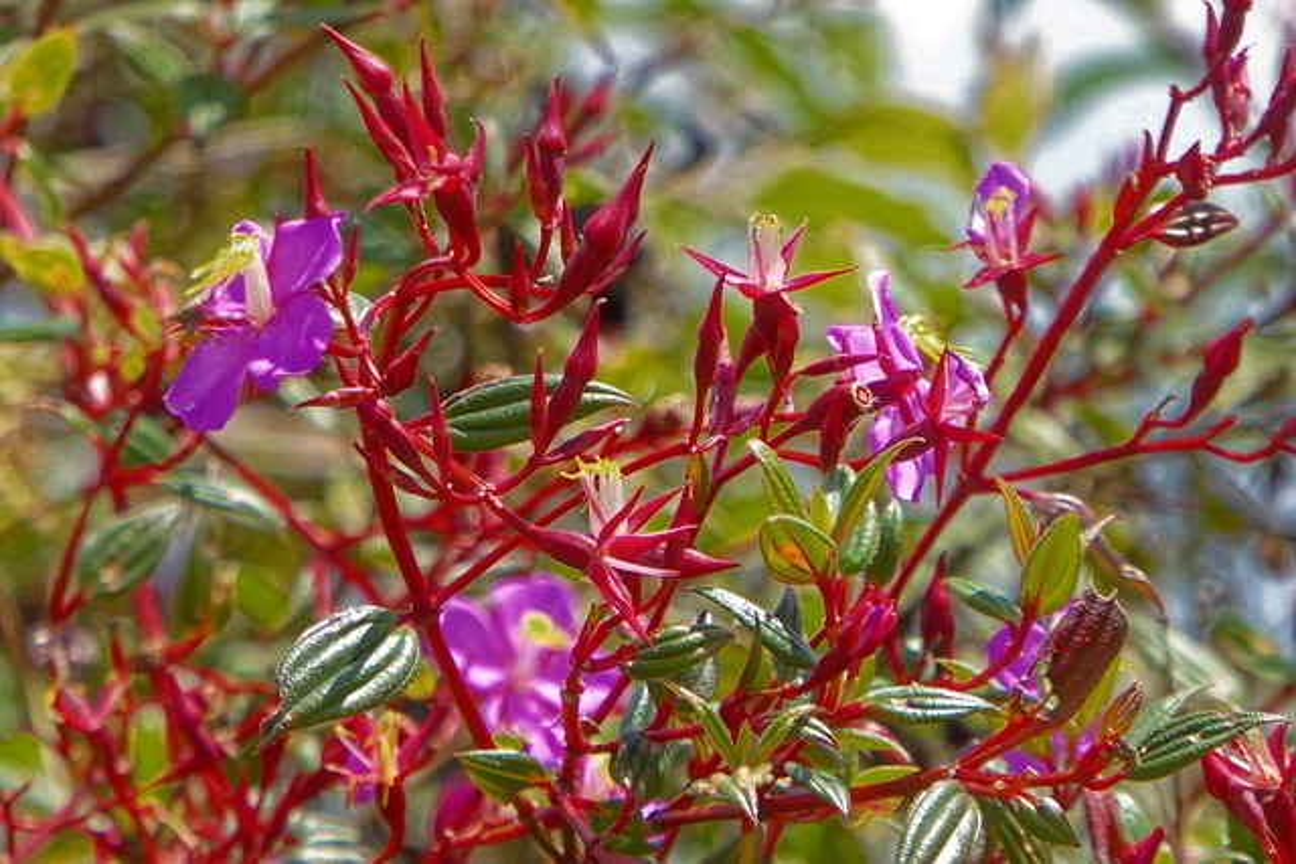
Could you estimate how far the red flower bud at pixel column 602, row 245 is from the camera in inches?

14.3

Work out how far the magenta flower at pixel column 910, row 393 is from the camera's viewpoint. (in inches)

14.9

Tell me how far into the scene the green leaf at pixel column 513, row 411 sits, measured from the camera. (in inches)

14.8

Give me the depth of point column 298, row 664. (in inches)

14.4

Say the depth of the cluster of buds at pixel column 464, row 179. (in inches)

14.2

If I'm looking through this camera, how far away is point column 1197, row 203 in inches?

15.5

